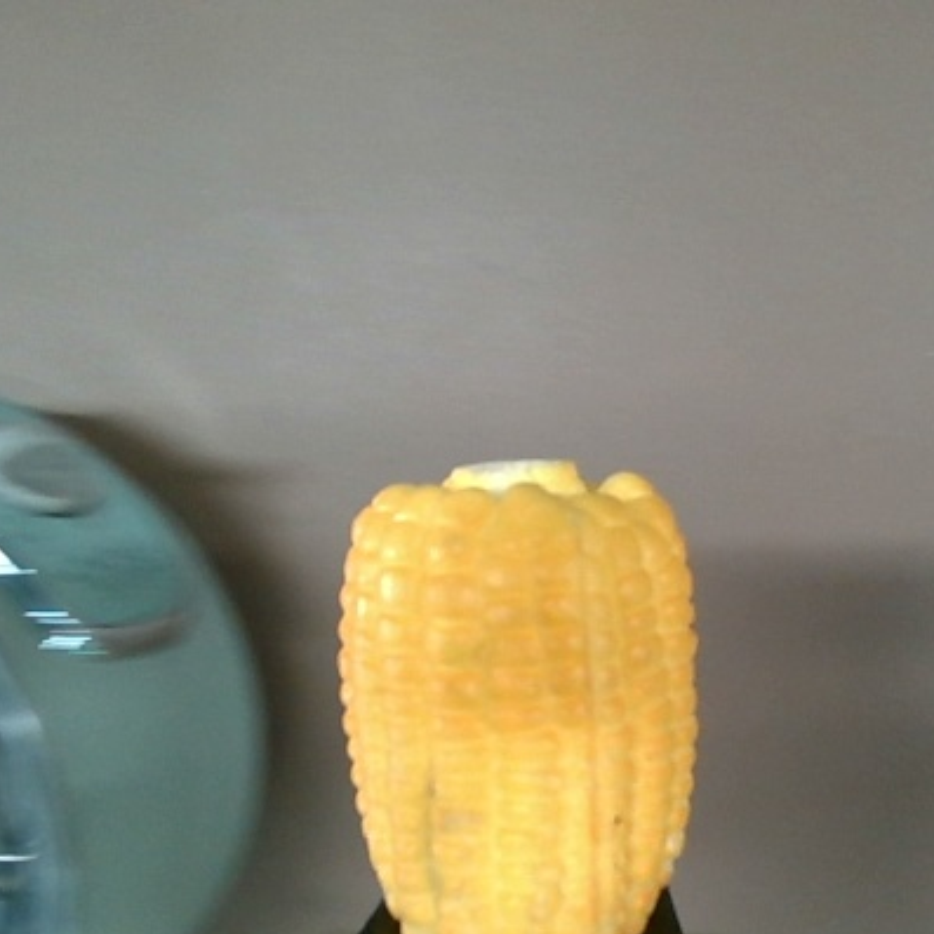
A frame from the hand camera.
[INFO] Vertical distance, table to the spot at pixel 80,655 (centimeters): 10.5
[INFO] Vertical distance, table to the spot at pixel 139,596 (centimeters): 7.5
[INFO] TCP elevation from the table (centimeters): 19.0
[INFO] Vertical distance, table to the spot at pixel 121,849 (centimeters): 10.8
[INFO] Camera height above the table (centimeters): 34.2
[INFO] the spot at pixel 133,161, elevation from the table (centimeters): 0.0
